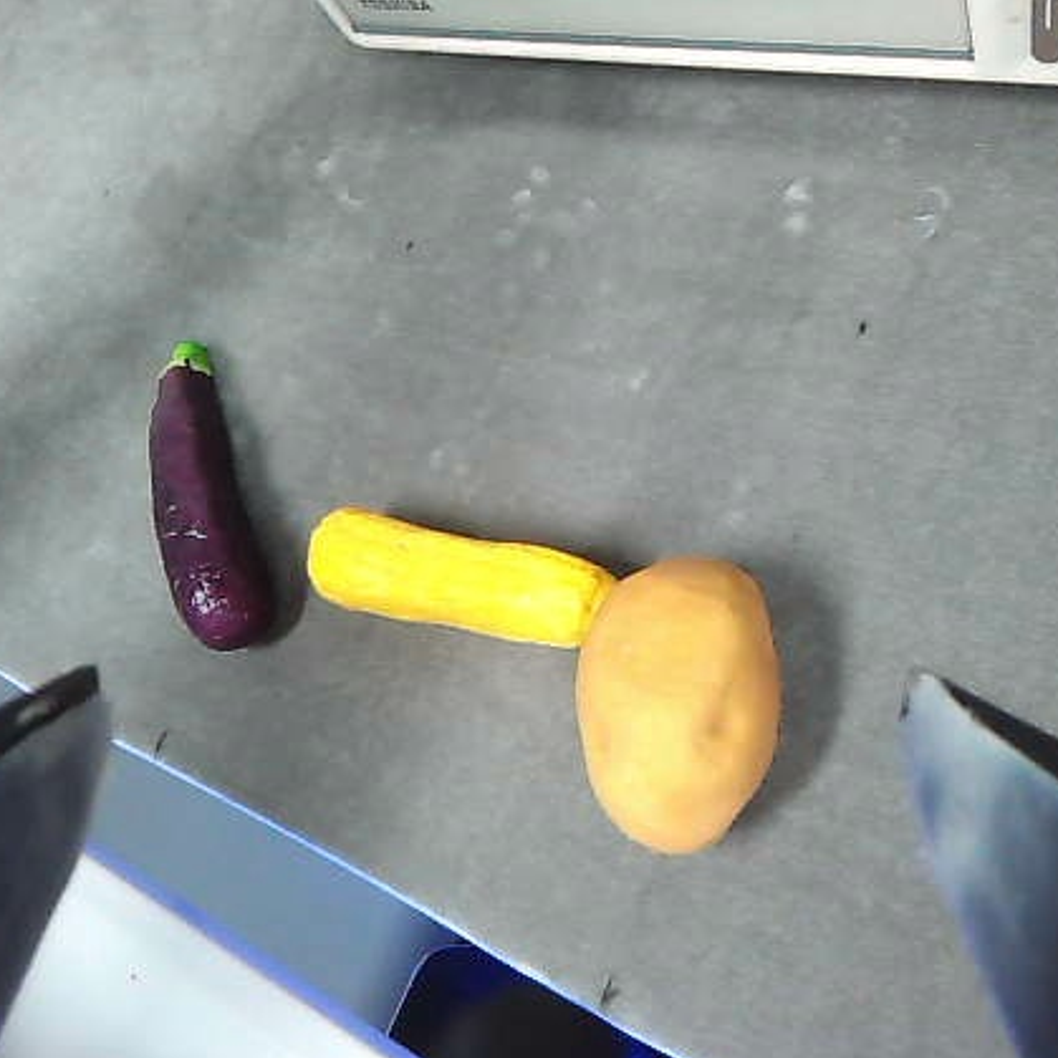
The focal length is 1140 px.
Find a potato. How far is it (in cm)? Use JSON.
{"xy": [677, 688], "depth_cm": 33.8}
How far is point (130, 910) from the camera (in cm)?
46.4
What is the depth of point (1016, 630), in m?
0.364
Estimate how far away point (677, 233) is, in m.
0.477
